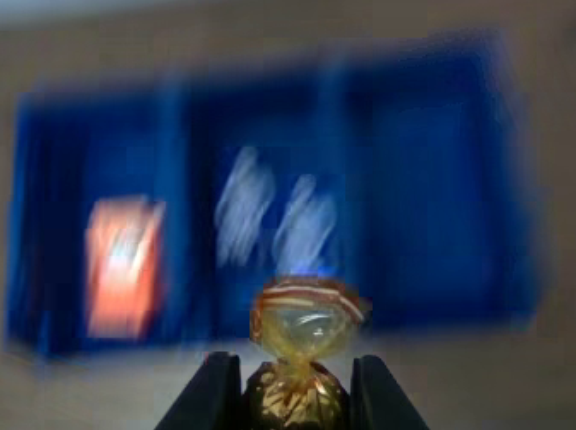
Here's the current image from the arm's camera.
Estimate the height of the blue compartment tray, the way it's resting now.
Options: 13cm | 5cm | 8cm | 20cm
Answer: 8cm
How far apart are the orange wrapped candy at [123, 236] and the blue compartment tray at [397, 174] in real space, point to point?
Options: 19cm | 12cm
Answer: 19cm
